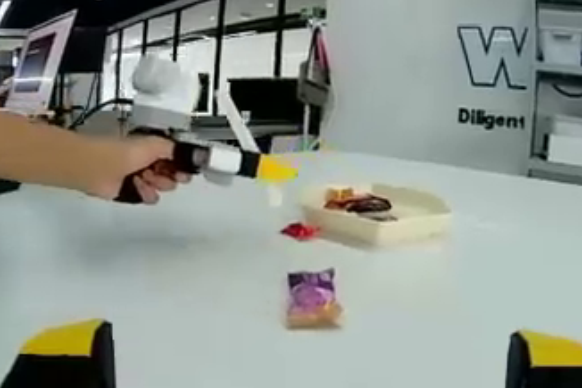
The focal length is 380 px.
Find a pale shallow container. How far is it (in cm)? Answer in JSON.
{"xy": [416, 224], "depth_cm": 41.4}
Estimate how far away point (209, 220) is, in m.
0.472
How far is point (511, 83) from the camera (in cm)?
231.2
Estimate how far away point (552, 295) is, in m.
0.276
